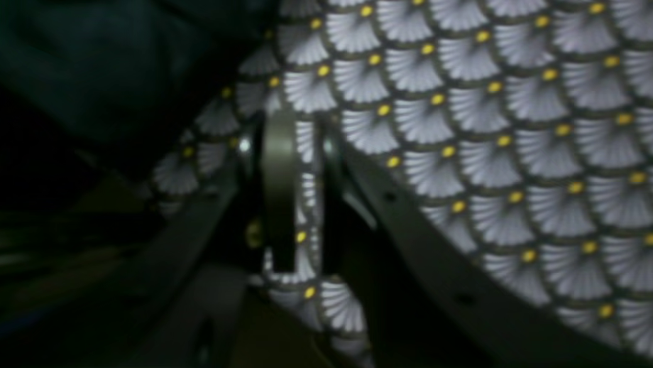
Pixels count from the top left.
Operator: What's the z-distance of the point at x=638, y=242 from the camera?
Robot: 19.0 cm.
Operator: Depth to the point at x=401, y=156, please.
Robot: About 20.2 cm.
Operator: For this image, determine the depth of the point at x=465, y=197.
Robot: That's 19.7 cm.
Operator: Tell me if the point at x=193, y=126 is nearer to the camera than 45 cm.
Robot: yes
